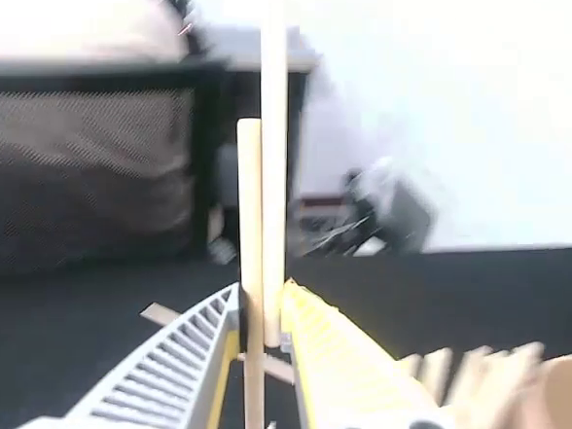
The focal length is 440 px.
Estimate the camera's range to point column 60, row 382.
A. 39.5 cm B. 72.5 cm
A. 39.5 cm
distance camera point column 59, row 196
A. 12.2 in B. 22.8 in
B. 22.8 in
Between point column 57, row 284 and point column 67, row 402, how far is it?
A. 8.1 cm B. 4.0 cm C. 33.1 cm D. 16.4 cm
D. 16.4 cm
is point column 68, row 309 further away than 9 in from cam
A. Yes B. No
A. Yes
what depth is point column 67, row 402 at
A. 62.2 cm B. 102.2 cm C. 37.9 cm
C. 37.9 cm
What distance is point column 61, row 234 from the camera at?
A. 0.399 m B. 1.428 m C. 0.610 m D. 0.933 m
C. 0.610 m
